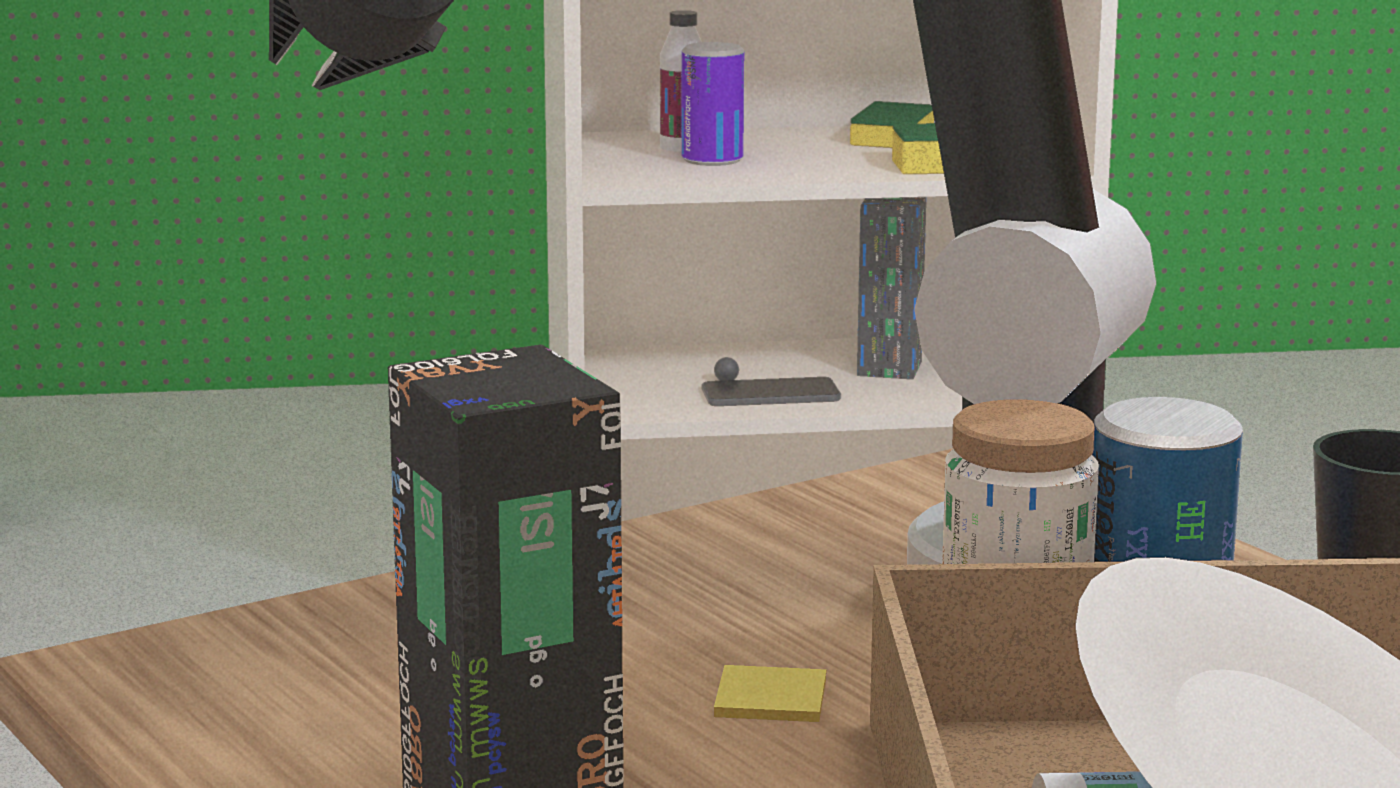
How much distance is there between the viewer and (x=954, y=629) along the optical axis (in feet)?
3.686

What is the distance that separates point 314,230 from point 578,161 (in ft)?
3.713

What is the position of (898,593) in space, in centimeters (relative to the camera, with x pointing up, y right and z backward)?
(-8.6, 8.6, -111.7)

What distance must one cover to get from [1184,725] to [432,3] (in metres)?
0.536

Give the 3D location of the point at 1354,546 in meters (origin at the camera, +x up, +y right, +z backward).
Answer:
(-0.071, 0.304, -1.201)

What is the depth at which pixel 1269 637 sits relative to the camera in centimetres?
100.9

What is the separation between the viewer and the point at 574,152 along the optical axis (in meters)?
2.615

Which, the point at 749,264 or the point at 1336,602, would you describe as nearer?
the point at 1336,602

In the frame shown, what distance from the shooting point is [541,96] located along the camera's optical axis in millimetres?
3652

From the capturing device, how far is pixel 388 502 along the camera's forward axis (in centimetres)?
326.7

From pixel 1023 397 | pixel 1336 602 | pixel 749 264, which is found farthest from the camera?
pixel 749 264

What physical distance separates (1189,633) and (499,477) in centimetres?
26.7

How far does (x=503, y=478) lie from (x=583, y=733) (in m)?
0.115

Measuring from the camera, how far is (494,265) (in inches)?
146.31

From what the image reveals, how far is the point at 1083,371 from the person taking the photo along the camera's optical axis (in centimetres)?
119.0

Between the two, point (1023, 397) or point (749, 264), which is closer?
point (1023, 397)

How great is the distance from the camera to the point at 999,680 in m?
1.132

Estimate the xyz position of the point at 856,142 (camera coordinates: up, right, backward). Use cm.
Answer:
(27.5, 17.1, -283.4)

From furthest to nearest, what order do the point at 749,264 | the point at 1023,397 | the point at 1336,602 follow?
the point at 749,264, the point at 1023,397, the point at 1336,602

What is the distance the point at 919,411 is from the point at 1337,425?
3.422ft

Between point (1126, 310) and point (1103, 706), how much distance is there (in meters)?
0.370

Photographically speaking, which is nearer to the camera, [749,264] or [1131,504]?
[1131,504]

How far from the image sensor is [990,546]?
1133 mm
